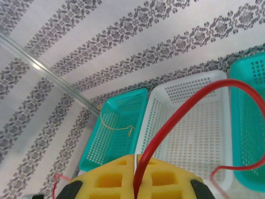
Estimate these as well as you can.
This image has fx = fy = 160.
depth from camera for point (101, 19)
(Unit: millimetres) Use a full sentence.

Looking through the camera, point (101, 19) is about 531 millimetres away.

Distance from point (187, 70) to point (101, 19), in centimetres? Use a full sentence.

The 3D distance between point (101, 19) and point (187, 70) comes to 35.2 centimetres.

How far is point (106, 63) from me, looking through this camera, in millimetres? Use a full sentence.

Along the camera's viewing axis, point (106, 63) is 687 millimetres out.

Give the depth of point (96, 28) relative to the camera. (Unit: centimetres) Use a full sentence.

Point (96, 28) appears at a camera distance of 56.3 centimetres.

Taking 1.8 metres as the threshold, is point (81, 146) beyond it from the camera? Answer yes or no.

no

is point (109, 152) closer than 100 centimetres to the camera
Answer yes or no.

yes

